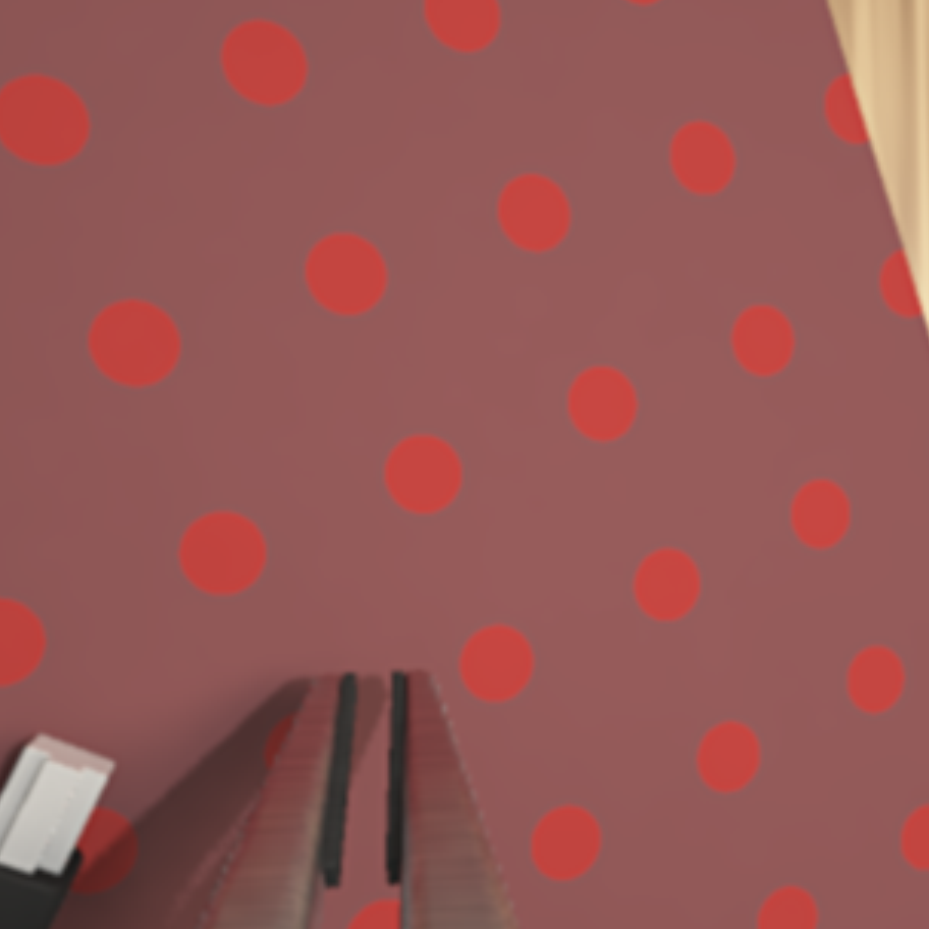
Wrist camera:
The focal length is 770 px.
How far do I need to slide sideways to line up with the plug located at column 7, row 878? Close to 0.049 meters left.
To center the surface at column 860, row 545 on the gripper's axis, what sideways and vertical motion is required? 0.094 meters right and 0.001 meters up, then it's aligned.
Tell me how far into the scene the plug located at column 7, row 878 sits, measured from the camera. 0.104 meters.
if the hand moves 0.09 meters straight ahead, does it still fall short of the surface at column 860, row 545 no
